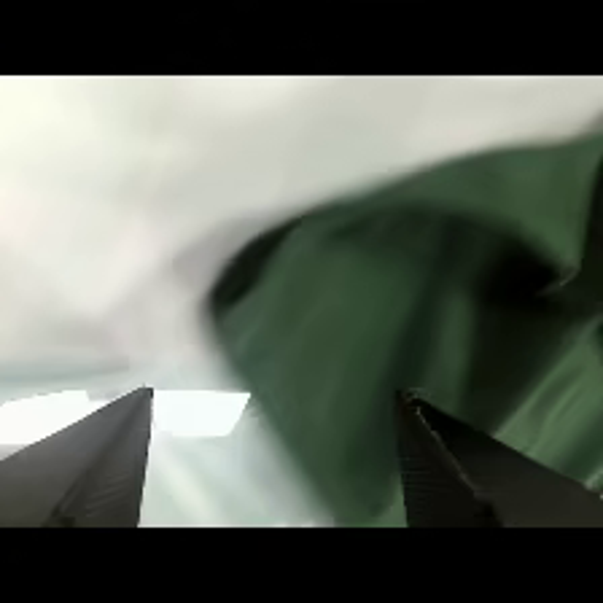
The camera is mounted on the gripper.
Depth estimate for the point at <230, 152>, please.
0.157 m
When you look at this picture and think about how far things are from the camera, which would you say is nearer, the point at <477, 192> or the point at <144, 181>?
the point at <144, 181>
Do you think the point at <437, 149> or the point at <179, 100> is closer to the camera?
the point at <179, 100>
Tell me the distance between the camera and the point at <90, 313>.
0.157 m
